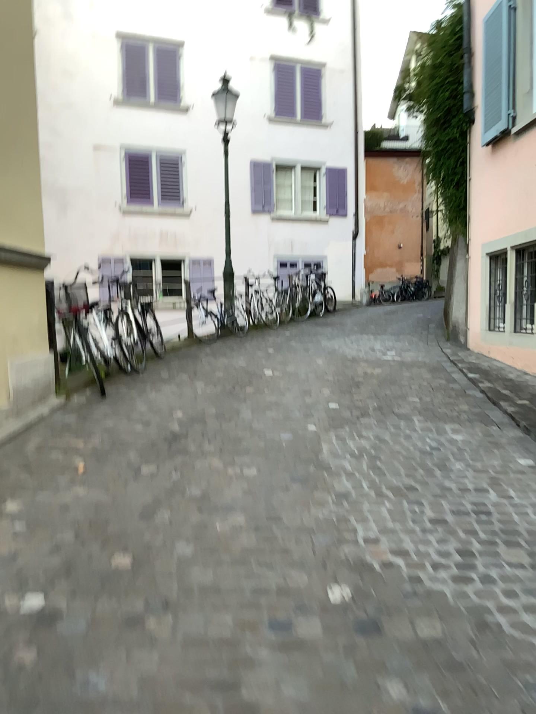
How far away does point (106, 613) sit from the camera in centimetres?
212

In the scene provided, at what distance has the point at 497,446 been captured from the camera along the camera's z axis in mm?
3963

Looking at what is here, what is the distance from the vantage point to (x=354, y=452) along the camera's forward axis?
3789 mm

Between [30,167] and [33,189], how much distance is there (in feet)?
0.54

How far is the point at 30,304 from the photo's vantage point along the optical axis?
4.64 meters

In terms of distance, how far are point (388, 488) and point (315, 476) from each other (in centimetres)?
41

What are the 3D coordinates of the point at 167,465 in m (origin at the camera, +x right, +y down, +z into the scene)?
(-0.58, 0.69, 3.50)

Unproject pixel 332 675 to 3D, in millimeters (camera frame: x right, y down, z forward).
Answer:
(203, 1014, 1850)

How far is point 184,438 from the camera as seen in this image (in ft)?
13.1

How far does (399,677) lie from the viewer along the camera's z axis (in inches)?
72.3

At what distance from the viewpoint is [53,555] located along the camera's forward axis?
98.7 inches

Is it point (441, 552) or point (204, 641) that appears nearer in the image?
point (204, 641)

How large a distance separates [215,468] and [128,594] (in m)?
1.27

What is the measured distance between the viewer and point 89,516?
2.86m

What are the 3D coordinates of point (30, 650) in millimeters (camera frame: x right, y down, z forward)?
(-769, 980, 1937)

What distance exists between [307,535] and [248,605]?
0.58m

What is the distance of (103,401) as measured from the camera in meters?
4.79

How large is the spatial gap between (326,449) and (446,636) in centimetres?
185

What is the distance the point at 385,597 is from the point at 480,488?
1231 mm
